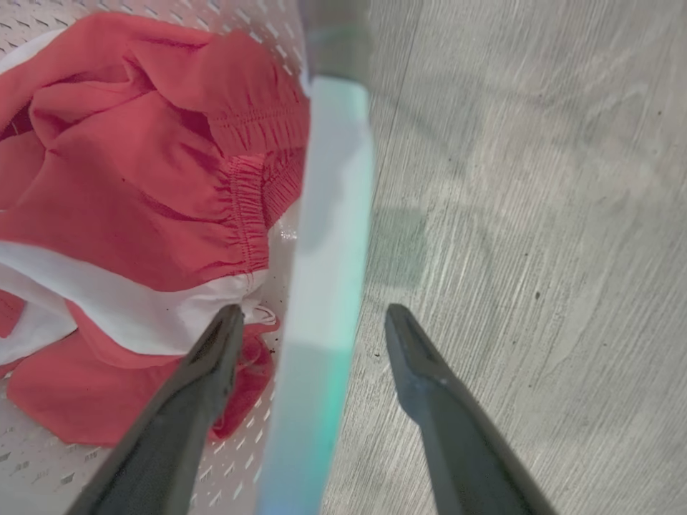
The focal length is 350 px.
[INFO] distance from the surface at (619, 317) to the surface at (464, 158) (cm): 12.6
[INFO] the surface at (464, 158) camera distance (cm): 20.4
[INFO] farther from camera (the surface at (104, 206) vs the surface at (376, 373)): surface at (376, 373)
[INFO] the surface at (376, 373) / the surface at (104, 206) distance (cm): 18.3
[INFO] the surface at (54, 177) camera distance (cm): 13.8
[INFO] the surface at (619, 317) depth (from camera) (cm): 21.2
[INFO] range to the surface at (210, 239) (cm): 15.9
